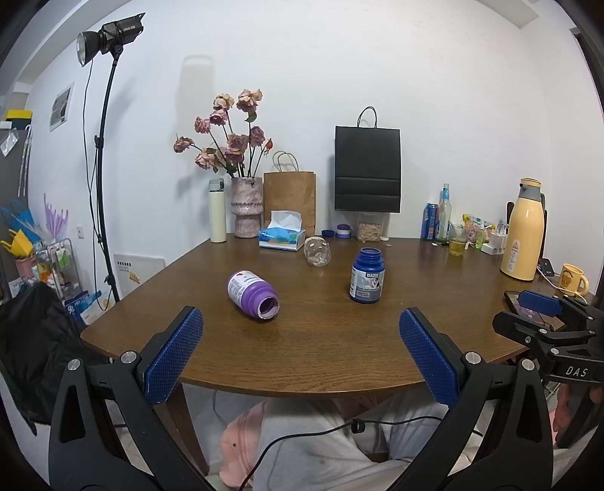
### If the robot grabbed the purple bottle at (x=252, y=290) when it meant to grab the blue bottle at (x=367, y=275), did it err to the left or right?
left

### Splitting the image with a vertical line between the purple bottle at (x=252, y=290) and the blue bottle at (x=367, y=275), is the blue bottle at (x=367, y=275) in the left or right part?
right

